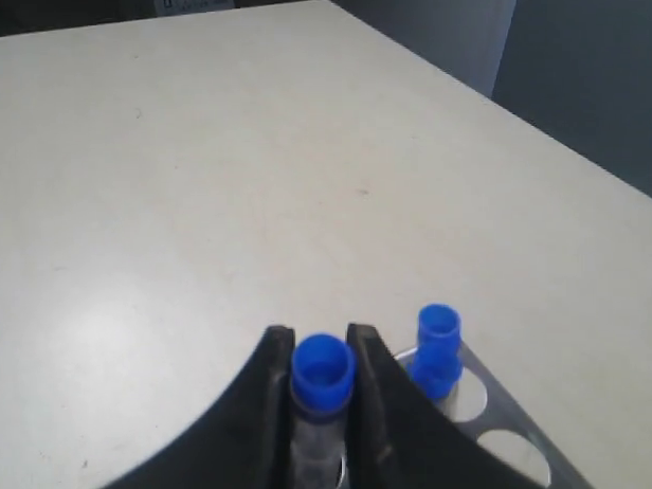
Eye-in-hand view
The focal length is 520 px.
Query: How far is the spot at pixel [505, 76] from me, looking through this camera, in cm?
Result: I'd say 91.3 centimetres.
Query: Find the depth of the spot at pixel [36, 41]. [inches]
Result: It's 21.6 inches away.
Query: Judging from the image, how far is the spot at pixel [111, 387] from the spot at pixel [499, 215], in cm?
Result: Somewhere around 26.9 centimetres.
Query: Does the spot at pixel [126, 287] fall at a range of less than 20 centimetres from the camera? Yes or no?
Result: No
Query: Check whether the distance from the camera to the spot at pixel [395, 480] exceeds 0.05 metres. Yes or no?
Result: Yes
